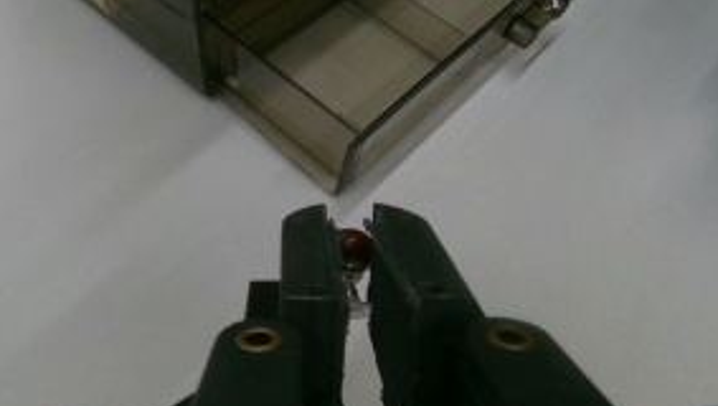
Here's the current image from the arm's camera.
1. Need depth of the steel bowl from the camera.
I can't see the steel bowl here.
2. Locate a tiny red bead and estimate the distance from the camera (cm).
(356,247), 9.1cm
3. Which is nearest the camera out of the surface at (191,379) and the surface at (554,234)?
Should be the surface at (191,379).
4. From this vantage point, how far off is the surface at (615,376)?
Around 17.2cm.
